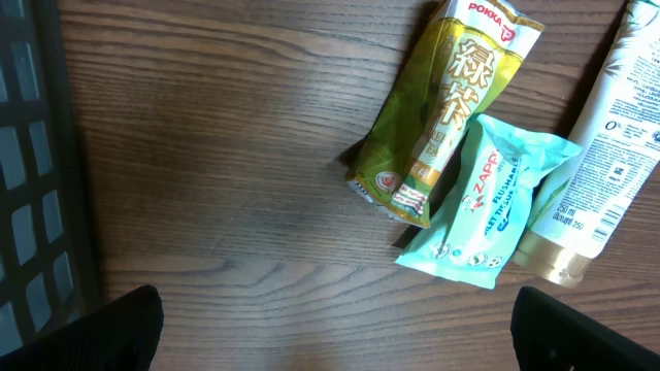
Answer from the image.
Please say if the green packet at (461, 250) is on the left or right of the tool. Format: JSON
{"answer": "right"}

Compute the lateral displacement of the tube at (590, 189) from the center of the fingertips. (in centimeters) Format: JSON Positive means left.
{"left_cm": -16.7}

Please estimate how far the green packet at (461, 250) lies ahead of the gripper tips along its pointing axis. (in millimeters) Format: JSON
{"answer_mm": 114}

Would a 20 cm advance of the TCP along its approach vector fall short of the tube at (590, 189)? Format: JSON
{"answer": false}

